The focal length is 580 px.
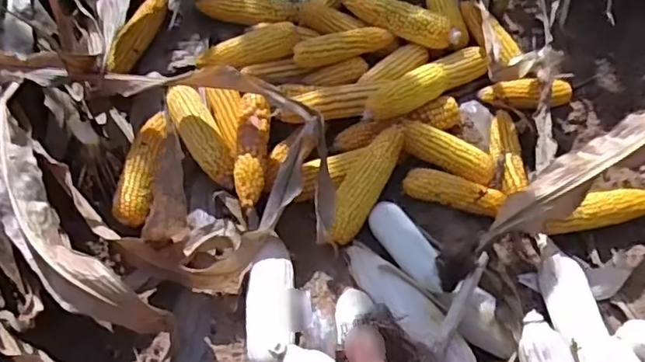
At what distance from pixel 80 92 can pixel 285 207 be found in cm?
39.8

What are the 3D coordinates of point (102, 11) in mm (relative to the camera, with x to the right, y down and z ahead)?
(-350, -270, 927)

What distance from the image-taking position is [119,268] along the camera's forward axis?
85.6 cm

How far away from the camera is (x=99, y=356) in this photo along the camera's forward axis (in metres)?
0.782

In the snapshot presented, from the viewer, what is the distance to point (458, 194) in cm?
80.6

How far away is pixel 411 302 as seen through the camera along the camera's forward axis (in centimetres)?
70.0

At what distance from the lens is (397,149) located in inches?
32.05

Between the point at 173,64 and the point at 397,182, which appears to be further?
the point at 173,64

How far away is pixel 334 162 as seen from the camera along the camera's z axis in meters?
0.843

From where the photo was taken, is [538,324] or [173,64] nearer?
[538,324]

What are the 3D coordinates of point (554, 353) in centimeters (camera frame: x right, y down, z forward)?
(24.5, 18.3, 61.7)

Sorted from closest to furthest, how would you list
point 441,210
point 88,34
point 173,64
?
point 441,210, point 88,34, point 173,64

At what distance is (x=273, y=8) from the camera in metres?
1.002

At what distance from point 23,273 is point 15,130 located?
195 mm

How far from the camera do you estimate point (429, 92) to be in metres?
0.868

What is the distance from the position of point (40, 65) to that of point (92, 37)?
0.321 ft

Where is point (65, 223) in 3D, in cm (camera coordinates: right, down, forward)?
(-35.9, 5.9, 81.7)

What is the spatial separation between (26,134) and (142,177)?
16.2 cm

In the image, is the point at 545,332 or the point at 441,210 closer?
the point at 545,332

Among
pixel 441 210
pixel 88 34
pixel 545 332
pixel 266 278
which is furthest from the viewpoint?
pixel 88 34

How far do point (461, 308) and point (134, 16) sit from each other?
0.748 metres

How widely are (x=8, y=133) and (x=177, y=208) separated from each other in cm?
30.7

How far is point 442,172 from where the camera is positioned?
813 mm
